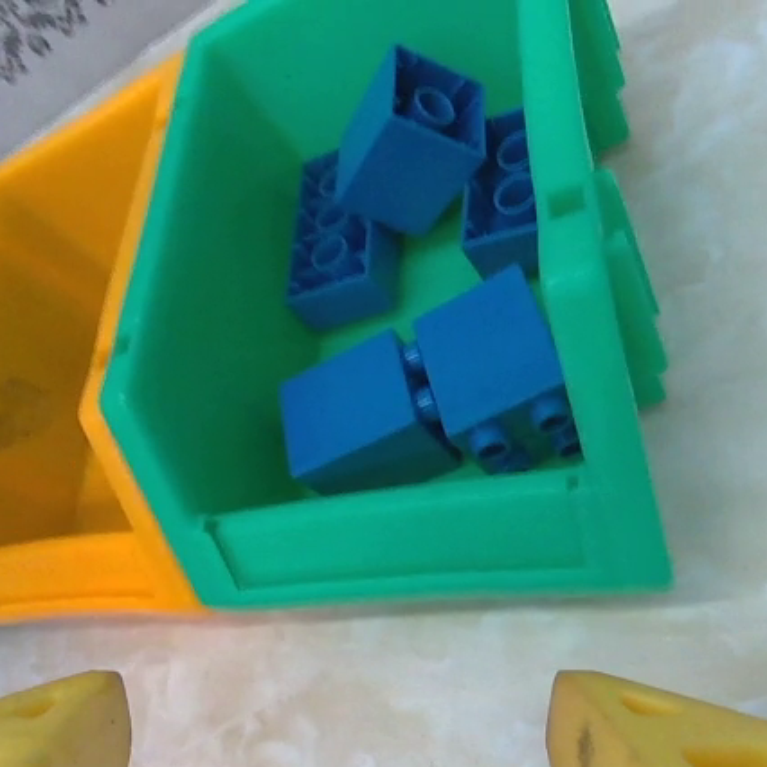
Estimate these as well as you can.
<question>Could you tell me whether the blue brick at pixel [413, 148] would fit into a gap 3 inches wide? (yes/no)</question>
<answer>yes</answer>
<question>Could you estimate how far the teal bin at pixel [276, 72] is from the camera?</question>
<answer>9.1 inches</answer>
